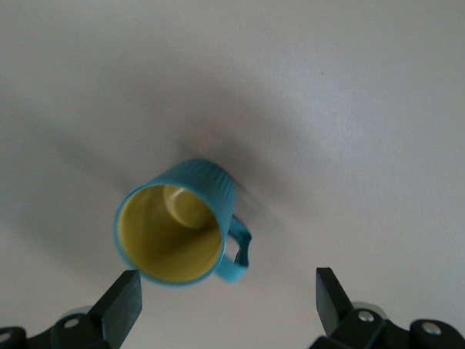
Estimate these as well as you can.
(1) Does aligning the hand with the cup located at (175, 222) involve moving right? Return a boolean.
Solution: false
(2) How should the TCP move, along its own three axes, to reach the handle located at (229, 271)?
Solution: left: 0.4 centimeters, down: 4.0 centimeters, forward: 8.3 centimeters
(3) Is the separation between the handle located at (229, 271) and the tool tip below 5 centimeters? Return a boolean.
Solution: false
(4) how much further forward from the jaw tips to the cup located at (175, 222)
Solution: 13.6 centimeters
